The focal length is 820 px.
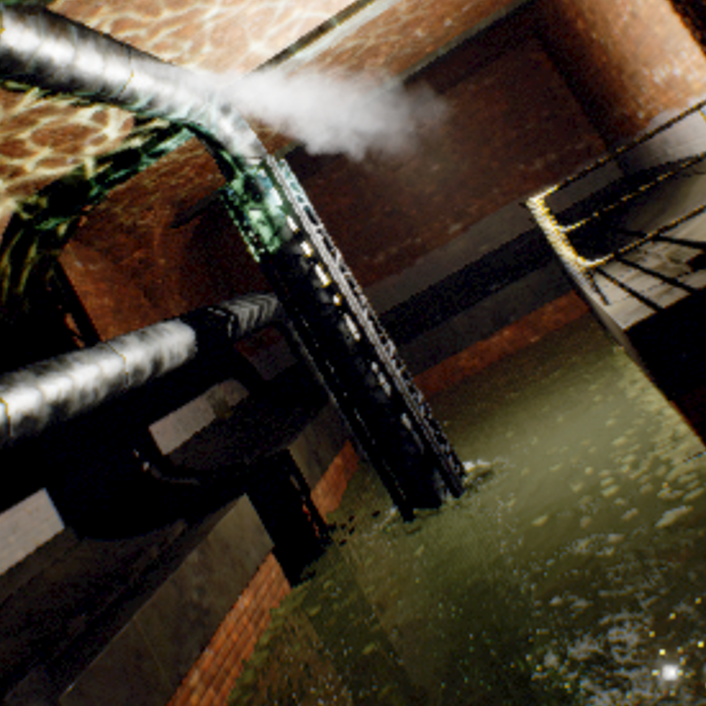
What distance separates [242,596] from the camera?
9.17 m

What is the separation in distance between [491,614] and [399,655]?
2751 millimetres

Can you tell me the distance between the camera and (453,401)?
1781cm

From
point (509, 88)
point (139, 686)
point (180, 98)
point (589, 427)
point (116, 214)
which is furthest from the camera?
point (509, 88)

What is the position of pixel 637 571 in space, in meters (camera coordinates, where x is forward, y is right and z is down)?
(15.13, 4.76, 3.50)

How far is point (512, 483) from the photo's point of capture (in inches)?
705

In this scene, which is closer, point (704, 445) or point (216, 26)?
point (704, 445)

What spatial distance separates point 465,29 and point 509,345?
6598 millimetres

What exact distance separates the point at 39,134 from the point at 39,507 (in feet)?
15.0

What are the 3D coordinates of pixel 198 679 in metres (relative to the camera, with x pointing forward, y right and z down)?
(7.82, -1.40, 2.79)

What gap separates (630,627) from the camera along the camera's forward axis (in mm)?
13793

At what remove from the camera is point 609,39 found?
39.3 feet

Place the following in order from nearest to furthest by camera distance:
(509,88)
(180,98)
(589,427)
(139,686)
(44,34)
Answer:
(44,34) < (139,686) < (180,98) < (589,427) < (509,88)

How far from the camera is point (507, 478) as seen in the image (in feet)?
58.8

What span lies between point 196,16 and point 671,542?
11.6m

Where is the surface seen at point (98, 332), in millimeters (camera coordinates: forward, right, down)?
(13495, -4232, -419)

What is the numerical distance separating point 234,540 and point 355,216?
38.4 ft

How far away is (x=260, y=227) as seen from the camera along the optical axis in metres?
9.91

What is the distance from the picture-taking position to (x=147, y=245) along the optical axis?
589 inches

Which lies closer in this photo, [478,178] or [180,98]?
[180,98]

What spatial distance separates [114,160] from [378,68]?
555 cm

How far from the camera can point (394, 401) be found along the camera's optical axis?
999cm
